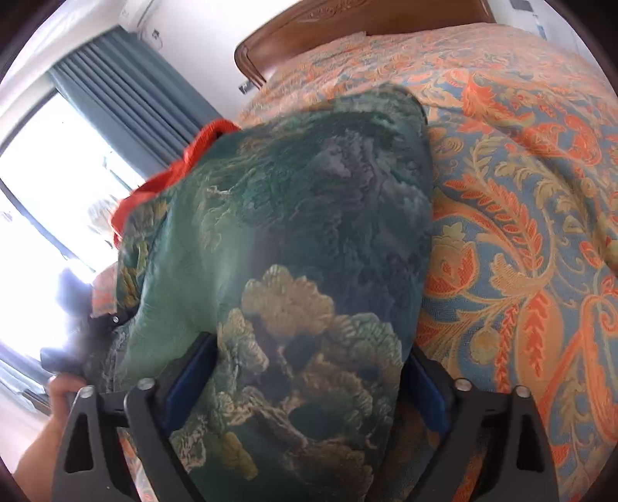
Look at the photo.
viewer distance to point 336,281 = 8.7 centimetres
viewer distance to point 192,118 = 169.5 centimetres
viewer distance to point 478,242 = 10.1 centimetres
